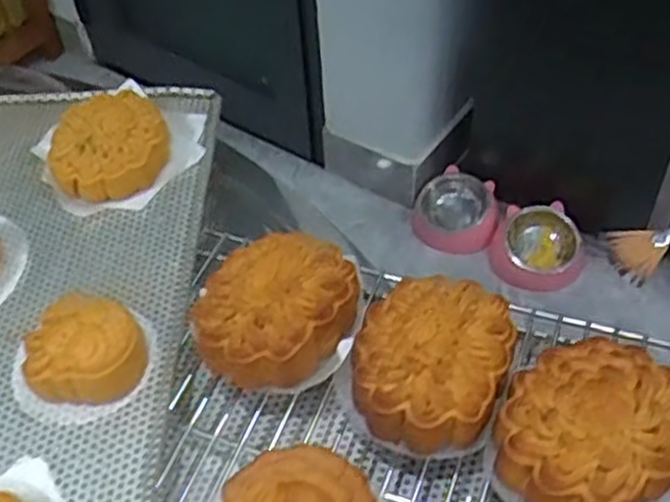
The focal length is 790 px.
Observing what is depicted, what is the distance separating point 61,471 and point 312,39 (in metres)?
1.532

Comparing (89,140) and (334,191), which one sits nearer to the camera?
(89,140)

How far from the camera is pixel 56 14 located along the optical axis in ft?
7.035

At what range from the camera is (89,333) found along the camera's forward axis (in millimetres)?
391

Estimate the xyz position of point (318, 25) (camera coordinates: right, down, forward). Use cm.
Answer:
(-3.7, -49.7, 172.8)

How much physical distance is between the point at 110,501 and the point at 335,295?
14.8cm

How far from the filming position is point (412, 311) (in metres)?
0.387

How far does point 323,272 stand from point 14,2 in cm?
189.6

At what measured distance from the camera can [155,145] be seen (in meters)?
0.515

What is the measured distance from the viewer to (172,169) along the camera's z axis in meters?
0.523

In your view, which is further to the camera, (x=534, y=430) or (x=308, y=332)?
(x=308, y=332)

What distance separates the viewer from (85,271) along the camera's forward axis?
0.470 m

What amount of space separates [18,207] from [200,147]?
12.6 cm

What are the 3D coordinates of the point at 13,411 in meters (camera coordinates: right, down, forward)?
(-0.169, 0.084, 0.405)

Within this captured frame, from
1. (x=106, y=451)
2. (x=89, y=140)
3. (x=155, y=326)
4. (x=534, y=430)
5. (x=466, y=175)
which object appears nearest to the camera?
(x=534, y=430)

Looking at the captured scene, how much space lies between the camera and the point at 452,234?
1383 mm

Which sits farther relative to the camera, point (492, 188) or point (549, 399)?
point (492, 188)

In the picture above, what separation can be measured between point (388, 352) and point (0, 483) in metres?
0.196

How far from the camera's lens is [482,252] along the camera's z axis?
54.32 inches

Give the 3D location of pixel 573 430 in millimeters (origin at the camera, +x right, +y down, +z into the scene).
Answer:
(102, 77, 339)

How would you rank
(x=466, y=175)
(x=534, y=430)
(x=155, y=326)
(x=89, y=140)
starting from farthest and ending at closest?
(x=466, y=175) → (x=89, y=140) → (x=155, y=326) → (x=534, y=430)

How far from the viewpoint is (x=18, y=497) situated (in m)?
0.366

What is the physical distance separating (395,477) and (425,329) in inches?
3.10
